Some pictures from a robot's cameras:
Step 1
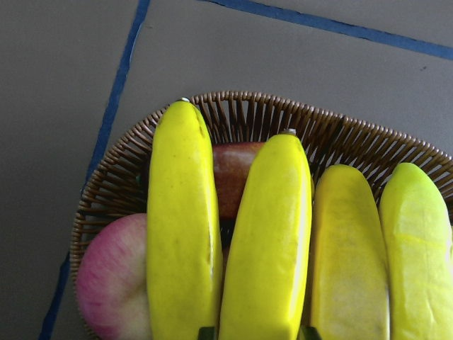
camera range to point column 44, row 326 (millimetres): 278
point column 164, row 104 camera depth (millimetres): 281
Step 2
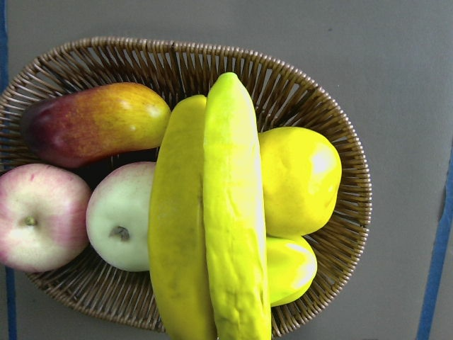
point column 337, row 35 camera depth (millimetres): 259
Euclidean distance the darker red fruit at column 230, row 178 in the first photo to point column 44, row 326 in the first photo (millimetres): 214
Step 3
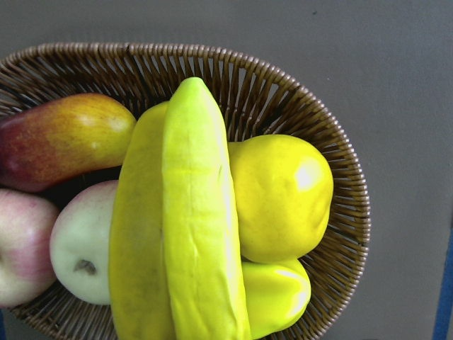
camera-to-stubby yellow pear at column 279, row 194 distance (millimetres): 171
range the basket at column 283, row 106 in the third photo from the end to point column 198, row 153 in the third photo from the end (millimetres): 80
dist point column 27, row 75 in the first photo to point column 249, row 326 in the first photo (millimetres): 281
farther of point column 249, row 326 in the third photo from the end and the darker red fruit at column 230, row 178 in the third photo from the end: darker red fruit at column 230, row 178 in the third photo from the end
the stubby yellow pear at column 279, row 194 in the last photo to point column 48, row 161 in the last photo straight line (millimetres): 152
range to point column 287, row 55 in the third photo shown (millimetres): 230
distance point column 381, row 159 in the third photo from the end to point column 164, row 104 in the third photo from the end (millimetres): 179
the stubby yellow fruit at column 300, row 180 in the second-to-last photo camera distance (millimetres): 202
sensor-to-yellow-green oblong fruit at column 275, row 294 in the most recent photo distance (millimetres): 196
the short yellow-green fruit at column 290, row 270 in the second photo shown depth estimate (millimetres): 223
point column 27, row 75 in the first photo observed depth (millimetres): 291
